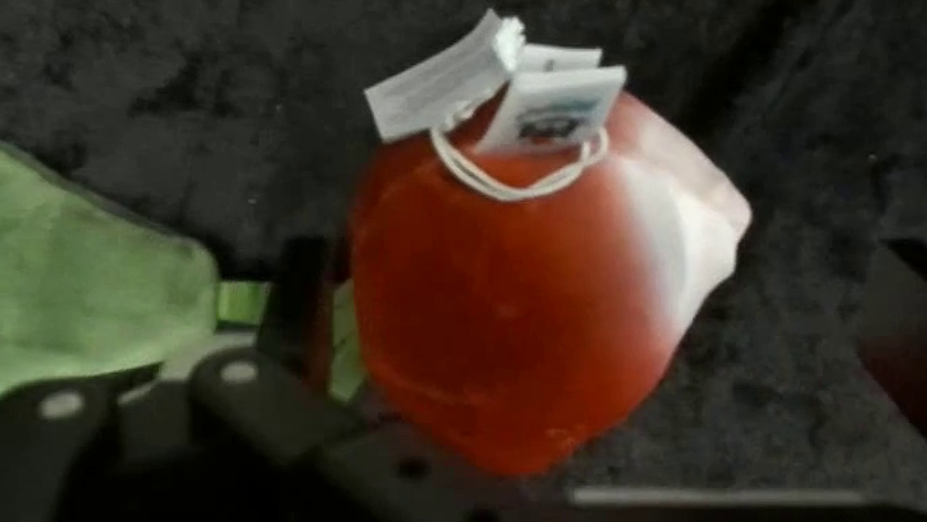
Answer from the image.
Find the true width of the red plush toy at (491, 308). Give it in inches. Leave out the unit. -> 3.5
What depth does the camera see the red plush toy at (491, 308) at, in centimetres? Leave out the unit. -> 17.1
